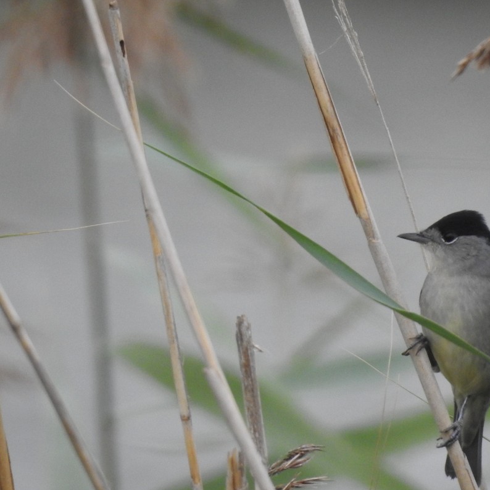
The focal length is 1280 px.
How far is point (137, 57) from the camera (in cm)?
57.6
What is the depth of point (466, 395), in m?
0.577
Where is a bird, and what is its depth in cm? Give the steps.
Pixel: (471, 316)
Edge pixels: (460, 212), (478, 483)
Size in pixels = √((478 − 460)² + (483 − 212)²) = 272 px
Physical size ≈ 12.0 cm
Depth = focal length × physical size ÷ size in pixels = 1280 × 12.0 ÷ 272 = 56.5 cm
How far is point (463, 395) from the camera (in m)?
0.578
